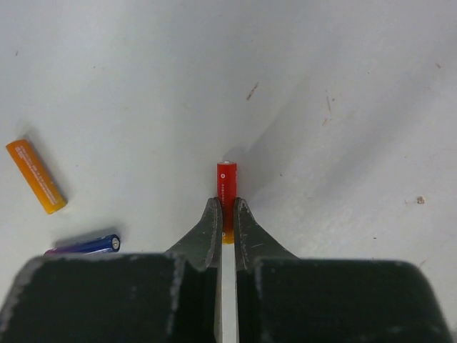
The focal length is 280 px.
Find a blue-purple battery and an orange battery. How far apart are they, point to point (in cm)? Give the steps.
Blue-purple battery: pixel (91, 245), depth: about 15.4 cm
Orange battery: pixel (36, 176), depth: about 14.9 cm
Gap across the image: about 4.7 cm
Depth gap = 15.4 - 14.9 = 0.5 cm
Distance = sqrt(gap across the image^2 + depth gap^2) = sqrt(4.7^2 + 0.5^2) = 4.7 cm
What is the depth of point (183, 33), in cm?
14.0
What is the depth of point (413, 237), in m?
0.15
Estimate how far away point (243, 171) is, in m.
0.15
